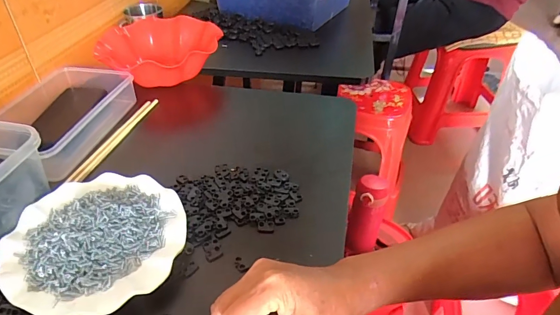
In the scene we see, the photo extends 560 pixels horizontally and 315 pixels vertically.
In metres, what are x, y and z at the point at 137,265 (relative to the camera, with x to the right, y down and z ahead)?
(-0.144, 0.109, 0.361)

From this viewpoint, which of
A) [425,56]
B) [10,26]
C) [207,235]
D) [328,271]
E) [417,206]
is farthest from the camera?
[425,56]

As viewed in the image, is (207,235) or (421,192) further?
(421,192)

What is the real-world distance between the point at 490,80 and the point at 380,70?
2.549ft

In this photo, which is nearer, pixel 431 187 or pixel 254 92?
pixel 254 92

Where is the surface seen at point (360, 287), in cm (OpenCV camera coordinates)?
(6.2, 10.3, 30.0)

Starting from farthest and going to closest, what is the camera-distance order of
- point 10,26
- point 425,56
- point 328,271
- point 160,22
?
point 425,56 > point 160,22 > point 10,26 > point 328,271

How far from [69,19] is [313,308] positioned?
2.167 ft

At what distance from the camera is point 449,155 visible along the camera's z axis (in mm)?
1835

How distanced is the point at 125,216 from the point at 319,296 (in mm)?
224

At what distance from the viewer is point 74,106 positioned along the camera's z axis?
0.690 metres

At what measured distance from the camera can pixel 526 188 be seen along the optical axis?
860 mm

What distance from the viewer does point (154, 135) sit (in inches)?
25.33

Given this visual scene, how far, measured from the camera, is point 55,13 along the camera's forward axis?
625 mm

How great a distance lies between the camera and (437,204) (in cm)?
165.3

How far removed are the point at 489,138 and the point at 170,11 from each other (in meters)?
0.907

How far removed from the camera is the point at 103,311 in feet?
1.004

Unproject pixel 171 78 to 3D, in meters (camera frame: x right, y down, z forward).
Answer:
(-0.194, -0.140, 0.658)

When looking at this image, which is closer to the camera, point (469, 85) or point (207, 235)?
point (207, 235)

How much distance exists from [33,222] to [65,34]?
1.344 feet

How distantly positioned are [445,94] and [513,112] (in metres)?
0.931

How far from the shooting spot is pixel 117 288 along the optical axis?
0.334 m

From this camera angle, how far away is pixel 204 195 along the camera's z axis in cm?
44.5
